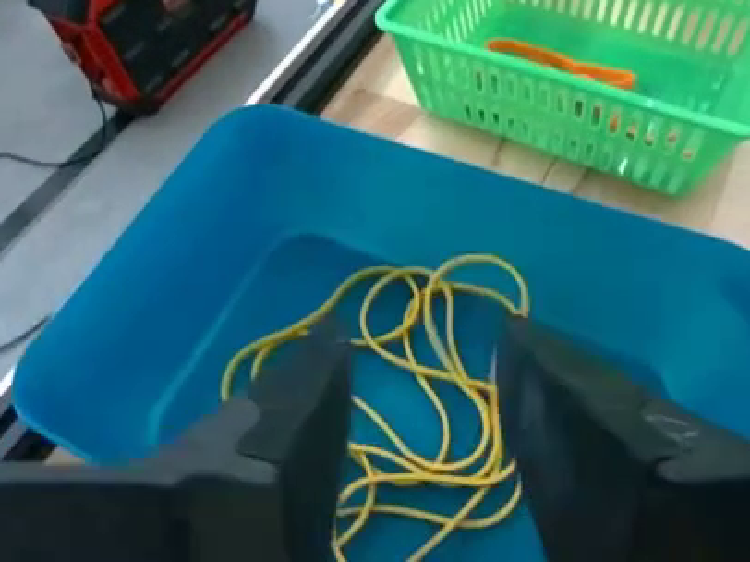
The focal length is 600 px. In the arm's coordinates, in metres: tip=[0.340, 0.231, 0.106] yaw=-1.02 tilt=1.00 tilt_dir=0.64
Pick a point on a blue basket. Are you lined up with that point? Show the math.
Blue basket: pixel (298, 200)
Spot straight below the gripper: (451, 485)
Error right in the image: about -0.052 m
Error up in the image: about 0.107 m
Image right, in the arm's axes = (cos(yaw), sin(yaw)) = (cos(-1.02), sin(-1.02)) = (0.523, -0.852)
Image up, in the arm's axes = (-sin(yaw), cos(yaw)) = (0.852, 0.523)
Move = error right * image right + error up * image up = -0.052 * (0.523, -0.852) + 0.107 * (0.852, 0.523) = (0.064, 0.100) m
Goal = tip + move = (0.340, 0.231) + (0.064, 0.100) = (0.404, 0.331) m
Distance to move = sqrt(0.064^2 + 0.100^2) = 0.119 m
Lined up (within 0.02 m)? 0.119 >= 0.02, so no
